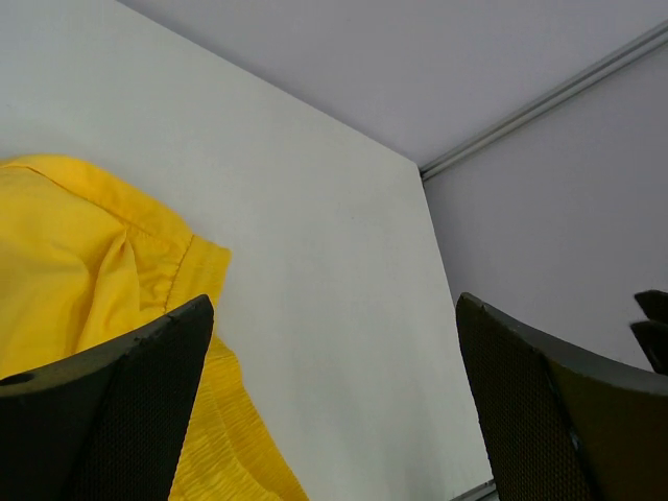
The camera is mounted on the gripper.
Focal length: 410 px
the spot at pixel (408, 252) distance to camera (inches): 31.5
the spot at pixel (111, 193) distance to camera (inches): 16.0
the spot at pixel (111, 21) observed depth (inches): 20.0
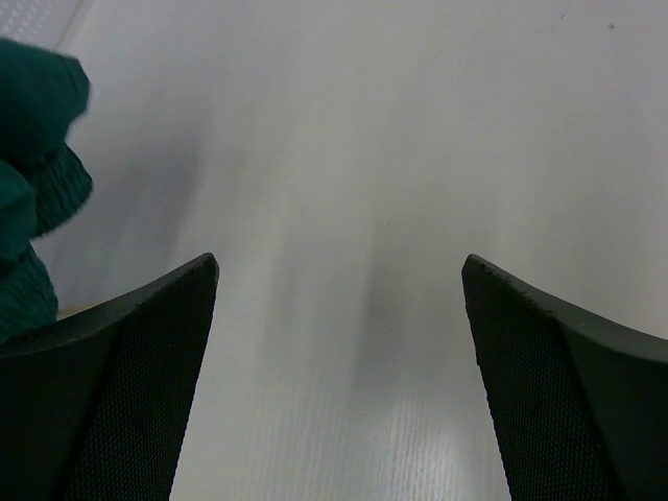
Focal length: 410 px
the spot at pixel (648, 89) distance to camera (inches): 11.3
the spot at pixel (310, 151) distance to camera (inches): 14.3
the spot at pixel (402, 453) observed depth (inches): 9.7
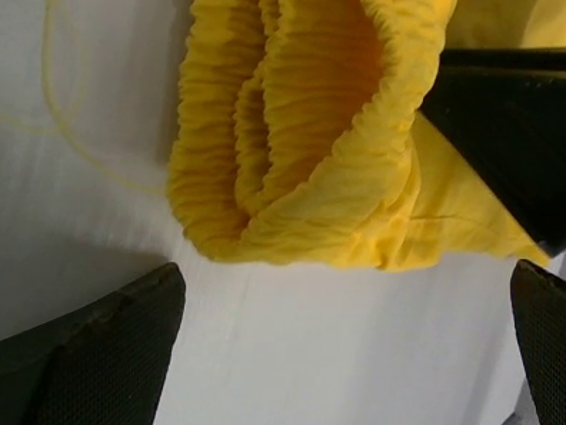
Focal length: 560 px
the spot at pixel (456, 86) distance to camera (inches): 7.4
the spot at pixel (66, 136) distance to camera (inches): 4.5
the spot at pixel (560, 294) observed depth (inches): 4.5
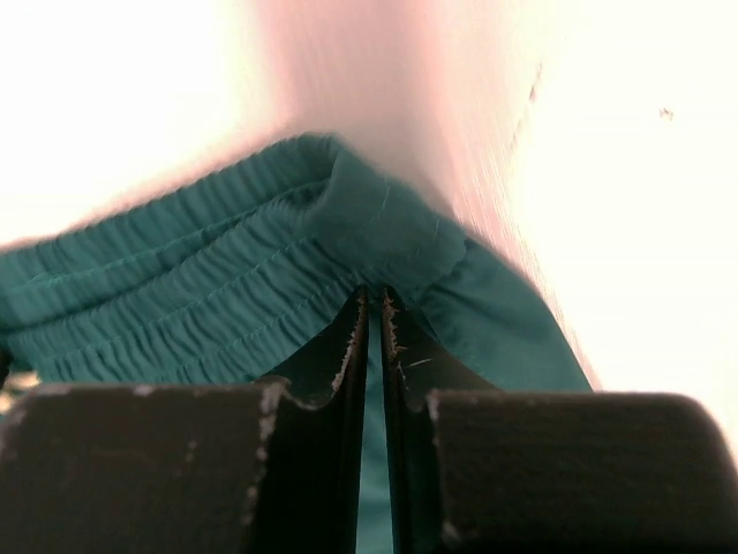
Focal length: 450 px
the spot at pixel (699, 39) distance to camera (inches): 5.1
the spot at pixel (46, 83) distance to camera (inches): 6.4
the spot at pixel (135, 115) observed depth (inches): 6.4
